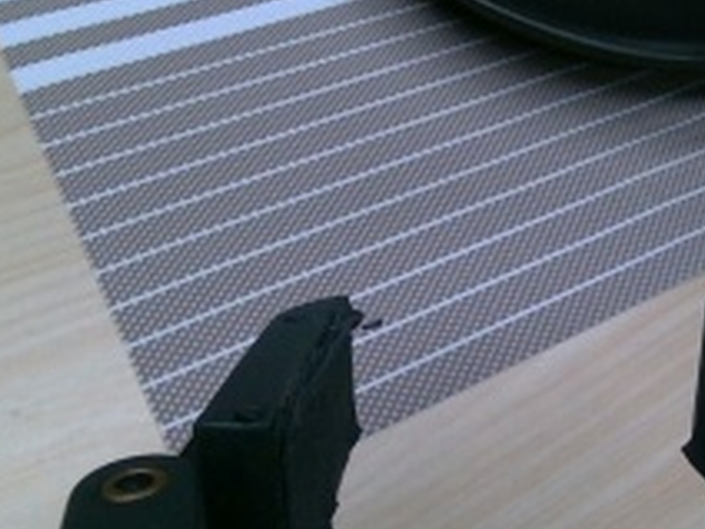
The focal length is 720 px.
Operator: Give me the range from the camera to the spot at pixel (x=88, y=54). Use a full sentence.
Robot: In this image, the depth of the spot at pixel (x=88, y=54) is roughly 258 millimetres.
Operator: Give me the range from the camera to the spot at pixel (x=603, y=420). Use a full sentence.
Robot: In this image, the depth of the spot at pixel (x=603, y=420) is roughly 177 millimetres.
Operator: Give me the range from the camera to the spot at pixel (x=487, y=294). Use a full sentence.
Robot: In this image, the depth of the spot at pixel (x=487, y=294) is roughly 199 millimetres.
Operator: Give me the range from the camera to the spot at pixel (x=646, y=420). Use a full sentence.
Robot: In this image, the depth of the spot at pixel (x=646, y=420) is roughly 176 millimetres.
